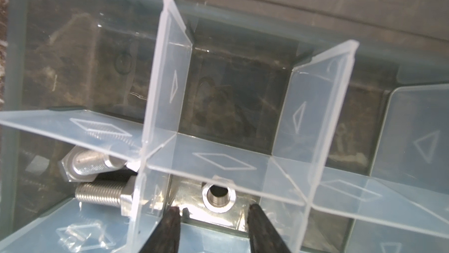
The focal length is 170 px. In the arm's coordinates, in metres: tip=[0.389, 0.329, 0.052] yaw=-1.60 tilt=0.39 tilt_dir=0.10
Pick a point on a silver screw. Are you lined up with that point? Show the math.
Silver screw: at (102, 192)
Going straight down, the gripper lands at: (217, 187)
Offset right in the picture ~ -0.081 m
Offset up in the picture ~ 0.001 m
Picture right, in the arm's axes = (cos(yaw), sin(yaw)) = (cos(-1.60), sin(-1.60)) = (-0.029, -1.000)
Picture up, in the arm's axes = (-sin(yaw), cos(yaw)) = (1.000, -0.029)
Move = offset right * picture right + offset up * picture up = -0.081 * (-0.029, -1.000) + 0.001 * (1.000, -0.029) = (0.003, 0.081) m
New position = tip + move = (0.389, 0.329) + (0.003, 0.081) = (0.392, 0.410) m
Length of the move = sqrt(0.003**2 + 0.081**2) = 0.081 m
Lined up (within 0.02 m)? 0.081 >= 0.02, so no
